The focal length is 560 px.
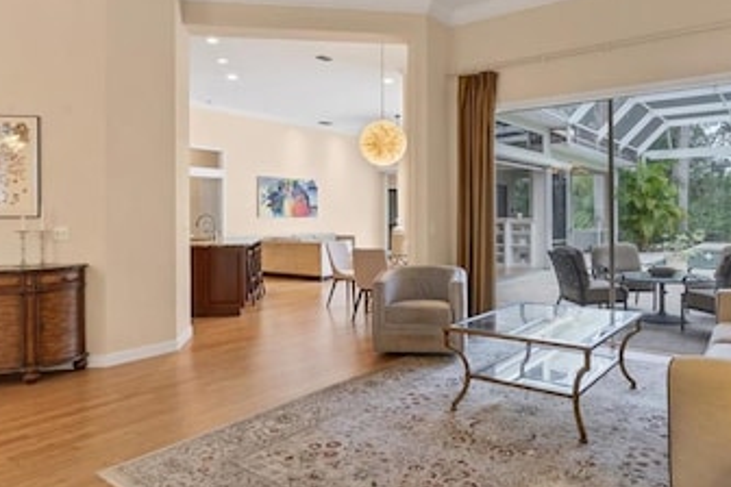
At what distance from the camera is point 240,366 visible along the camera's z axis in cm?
480

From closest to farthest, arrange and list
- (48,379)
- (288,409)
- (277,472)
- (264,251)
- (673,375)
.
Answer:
(673,375), (277,472), (288,409), (48,379), (264,251)

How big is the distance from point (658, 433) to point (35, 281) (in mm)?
4394

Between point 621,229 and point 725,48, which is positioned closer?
point 725,48

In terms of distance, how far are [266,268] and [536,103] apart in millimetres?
7219

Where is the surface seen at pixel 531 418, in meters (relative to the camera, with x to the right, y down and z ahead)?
(1.03, 1.06, 3.51)

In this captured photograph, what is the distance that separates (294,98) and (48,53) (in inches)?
217

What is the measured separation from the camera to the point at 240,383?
4332 millimetres

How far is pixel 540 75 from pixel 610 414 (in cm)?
330

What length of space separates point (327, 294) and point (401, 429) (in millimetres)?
5715

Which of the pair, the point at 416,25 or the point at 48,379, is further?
the point at 416,25

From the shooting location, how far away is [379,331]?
16.5ft

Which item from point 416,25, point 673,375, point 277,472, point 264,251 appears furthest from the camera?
point 264,251

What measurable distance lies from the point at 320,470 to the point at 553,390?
1414 millimetres

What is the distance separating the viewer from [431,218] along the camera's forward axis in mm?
5770

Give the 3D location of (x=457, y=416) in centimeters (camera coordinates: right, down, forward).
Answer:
(58, 106, 357)

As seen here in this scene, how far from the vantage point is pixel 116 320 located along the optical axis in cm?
484

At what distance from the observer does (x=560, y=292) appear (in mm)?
6187

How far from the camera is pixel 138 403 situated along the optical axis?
3.93 m

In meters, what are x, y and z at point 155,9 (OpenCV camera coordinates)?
(-1.83, -2.06, 4.89)

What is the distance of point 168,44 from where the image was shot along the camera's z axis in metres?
5.00

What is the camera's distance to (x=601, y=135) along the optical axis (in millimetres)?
5691

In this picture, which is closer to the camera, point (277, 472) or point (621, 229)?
point (277, 472)
